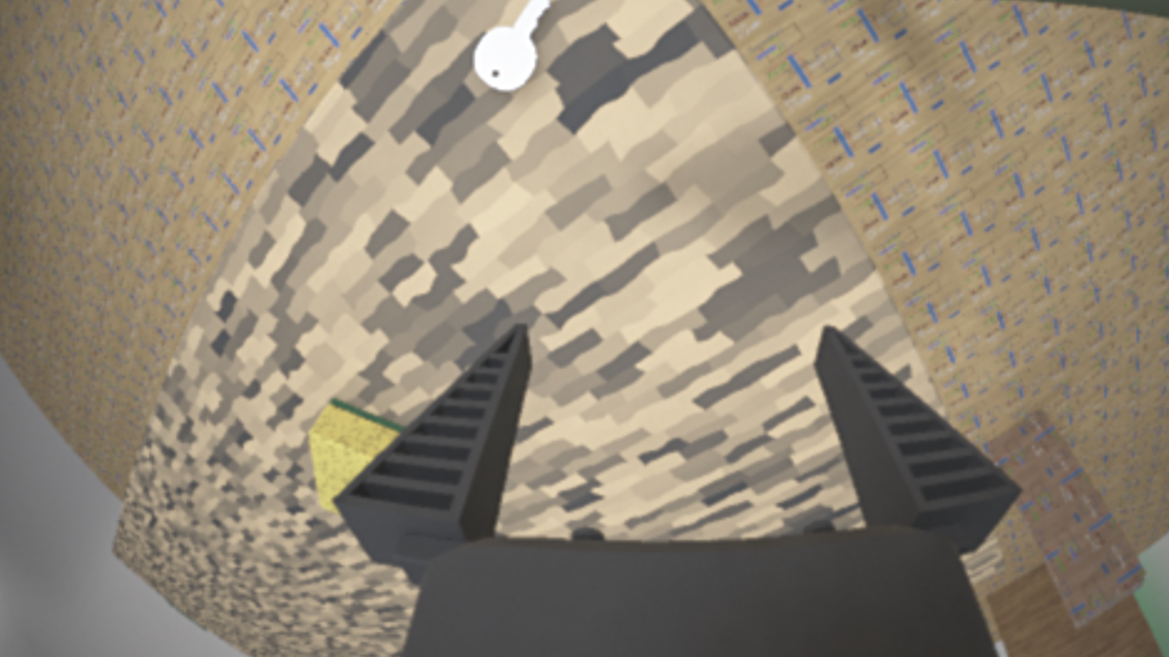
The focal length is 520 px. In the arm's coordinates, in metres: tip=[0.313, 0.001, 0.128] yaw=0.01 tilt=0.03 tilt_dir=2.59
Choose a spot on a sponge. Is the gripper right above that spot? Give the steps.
Sponge: at (346, 446)
Going straight down, the gripper lands at: (669, 205)
Offset right in the picture: about -0.191 m
Offset up in the picture: about -0.143 m
Picture right, in the arm's axes = (cos(yaw), sin(yaw)) = (cos(0.01), sin(0.01)) = (1.000, 0.010)
Picture up, in the arm's axes = (-sin(yaw), cos(yaw)) = (-0.010, 1.000)
Move = offset right * picture right + offset up * picture up = -0.191 * (1.000, 0.010) + (-0.143) * (-0.010, 1.000) = (-0.190, -0.145) m
Target = tip + move = (0.313, 0.001) + (-0.190, -0.145) = (0.123, -0.144) m
Length of the move = sqrt((-0.190)^2 + (-0.145)^2) = 0.239 m
Lined up (within 0.02 m)? 0.239 >= 0.02, so no
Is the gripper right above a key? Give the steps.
Key: at (511, 48)
Going straight down, the gripper lands at: (669, 205)
Offset right in the picture: about -0.067 m
Offset up in the picture: about 0.071 m
Picture right, in the arm's axes = (cos(yaw), sin(yaw)) = (cos(0.01), sin(0.01)) = (1.000, 0.010)
Picture up, in the arm's axes = (-sin(yaw), cos(yaw)) = (-0.010, 1.000)
Move = offset right * picture right + offset up * picture up = -0.067 * (1.000, 0.010) + 0.071 * (-0.010, 1.000) = (-0.068, 0.070) m
Target = tip + move = (0.313, 0.001) + (-0.068, 0.070) = (0.245, 0.071) m
Length of the move = sqrt((-0.068)^2 + 0.070^2) = 0.098 m
Lined up (within 0.02 m)? 0.098 >= 0.02, so no
